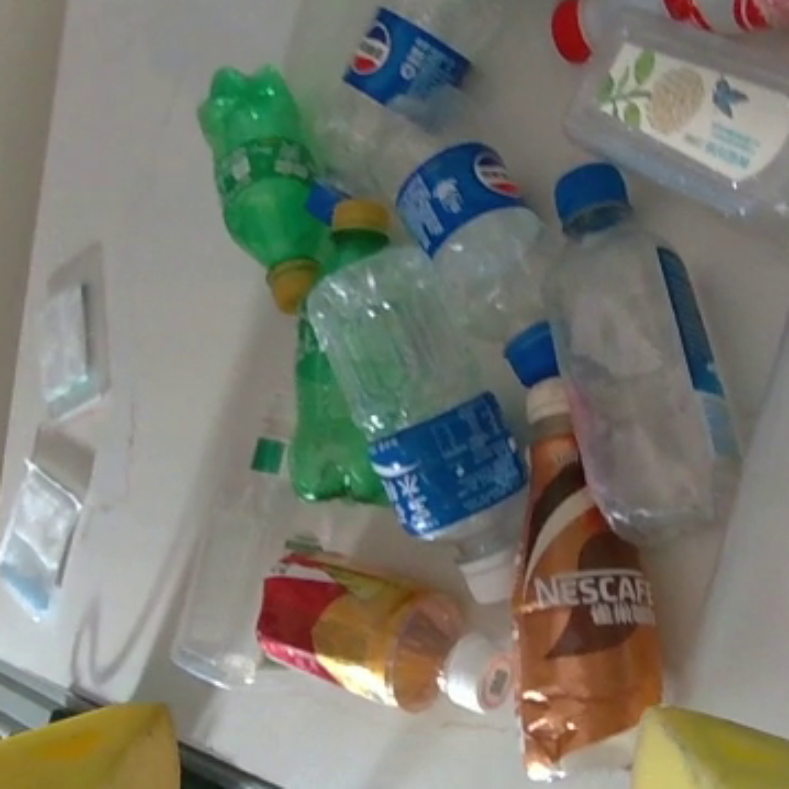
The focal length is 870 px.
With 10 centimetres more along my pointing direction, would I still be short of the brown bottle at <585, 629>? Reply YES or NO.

YES

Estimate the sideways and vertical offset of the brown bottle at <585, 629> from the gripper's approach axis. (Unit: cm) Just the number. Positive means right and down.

6.9, 14.0

